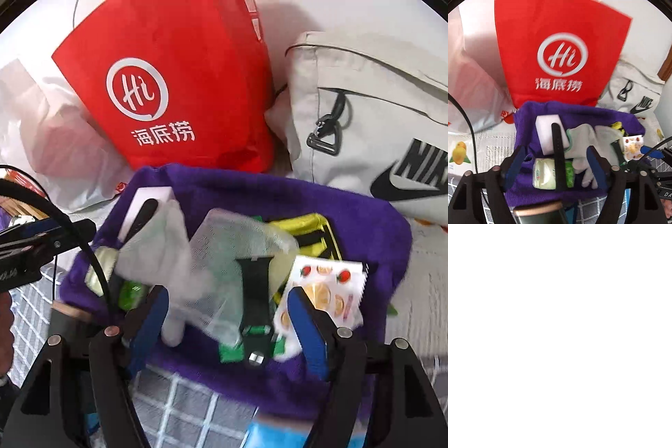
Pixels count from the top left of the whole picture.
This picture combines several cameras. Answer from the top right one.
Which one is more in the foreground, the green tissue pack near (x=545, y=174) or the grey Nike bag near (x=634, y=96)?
the green tissue pack
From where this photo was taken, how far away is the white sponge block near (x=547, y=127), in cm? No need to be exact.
21 centimetres
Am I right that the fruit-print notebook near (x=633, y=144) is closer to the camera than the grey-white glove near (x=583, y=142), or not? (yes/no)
no
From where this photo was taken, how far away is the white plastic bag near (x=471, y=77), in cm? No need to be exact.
13 centimetres
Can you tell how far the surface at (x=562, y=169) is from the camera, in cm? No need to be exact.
16 centimetres
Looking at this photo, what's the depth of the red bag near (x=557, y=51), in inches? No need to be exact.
6 inches
